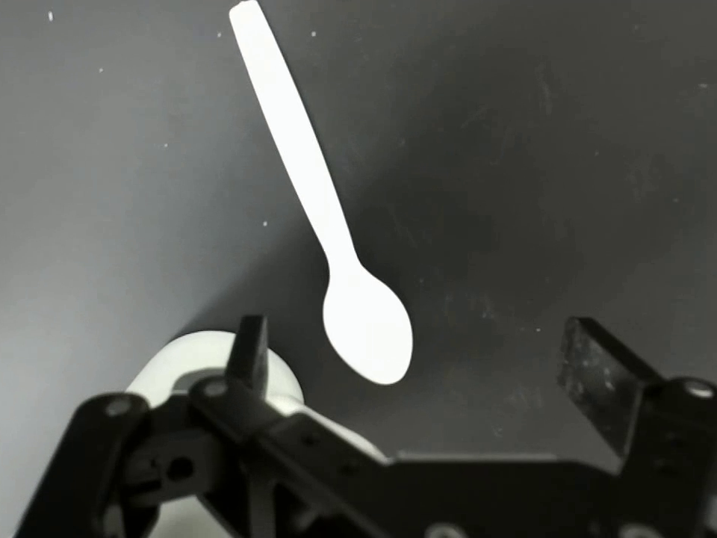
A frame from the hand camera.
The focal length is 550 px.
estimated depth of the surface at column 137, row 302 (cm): 21.4
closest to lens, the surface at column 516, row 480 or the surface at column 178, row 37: surface at column 516, row 480
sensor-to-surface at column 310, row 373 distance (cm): 22.4
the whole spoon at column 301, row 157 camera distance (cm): 18.7
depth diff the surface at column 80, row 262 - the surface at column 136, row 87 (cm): 2.7
